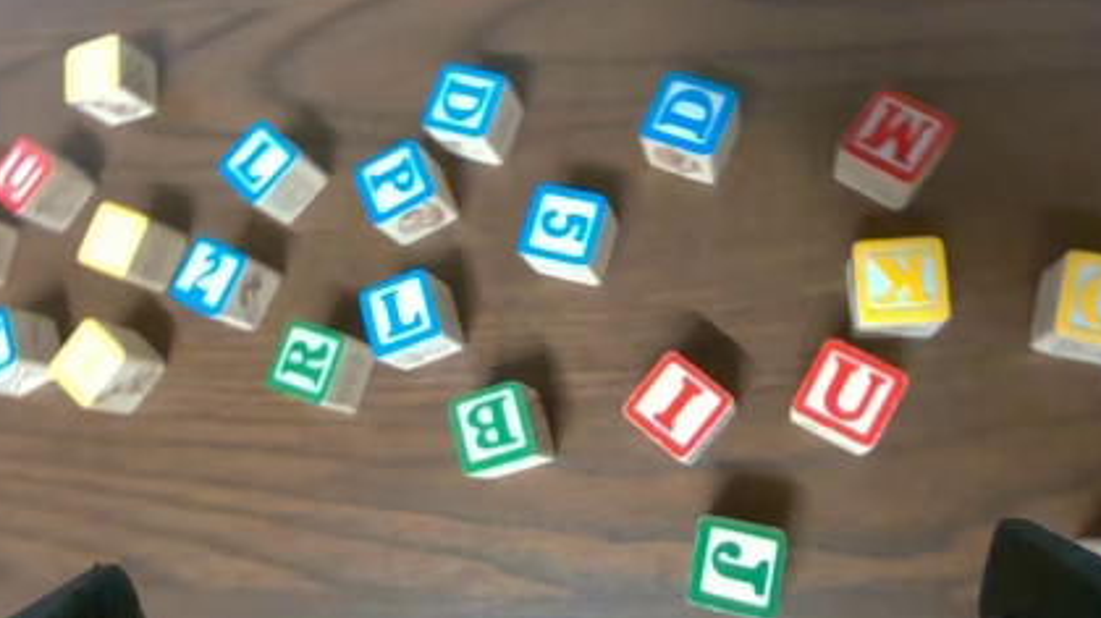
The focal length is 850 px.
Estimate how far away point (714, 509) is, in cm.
32.6
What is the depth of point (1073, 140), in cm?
32.4
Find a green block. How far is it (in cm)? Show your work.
Location: (740, 548)
Edge pixels: (732, 612), (746, 522)
Size in pixels = √((746 - 732)² + (612 - 522)²) = 91 px
True size ≈ 3.1 cm
Depth = focal length · true size / size in pixels = 850 · 3.1 / 91 = 29.0 cm
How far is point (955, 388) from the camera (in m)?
0.31
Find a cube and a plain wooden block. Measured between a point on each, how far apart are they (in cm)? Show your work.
Cube: at (502, 433), depth ≈ 32.3 cm
Plain wooden block: at (106, 367), depth ≈ 37.6 cm
Gap in the image plane ≈ 17.9 cm
Depth gap = 37.6 - 32.3 = 5.3 cm
Total distance = √(gap in the image plane² + depth gap²) = √(17.9² + 5.3²) = 18.7 cm
